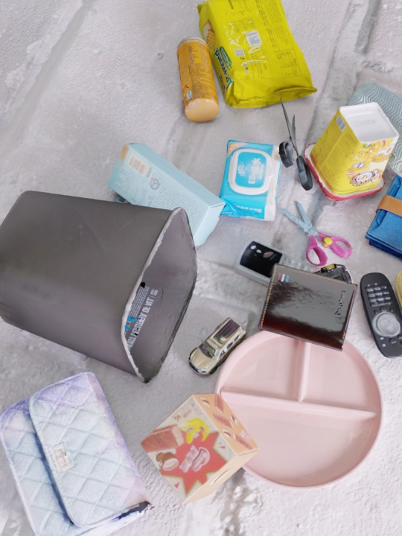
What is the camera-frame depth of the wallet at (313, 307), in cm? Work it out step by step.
Edge pixels: (266, 296), (349, 318)
Actual span parallel to the image plane ≈ 12.0 cm
Span in the image = √((349 − 266)² + (318 − 296)²) = 86 px
Focal length ≈ 680 px
Distance from the camera = focal length × actual span / span in the image = 680 × 12.0 / 86 = 94.9 cm
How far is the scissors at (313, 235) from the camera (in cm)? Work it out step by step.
Edge pixels: (281, 208), (345, 259)
Actual span parallel to the image plane ≈ 12.5 cm
Span in the image = √((345 − 281)² + (259 − 208)²) = 82 px
Distance from the camera = focal length × actual span / span in the image = 680 × 12.5 / 82 = 103.7 cm
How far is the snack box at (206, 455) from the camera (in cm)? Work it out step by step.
Edge pixels: (160, 474), (237, 417)
Actual span parallel to the image plane ≈ 11.8 cm
Span in the image = √((237 − 160)² + (474 − 417)²) = 96 px
Distance from the camera = focal length × actual span / span in the image = 680 × 11.8 / 96 = 83.6 cm
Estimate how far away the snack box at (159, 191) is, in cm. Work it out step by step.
Edge pixels: (118, 159), (214, 228)
Actual span parallel to the image plane ≈ 17.9 cm
Span in the image = √((214 − 118)² + (228 − 159)²) = 118 px
Distance from the camera = focal length × actual span / span in the image = 680 × 17.9 / 118 = 103.2 cm
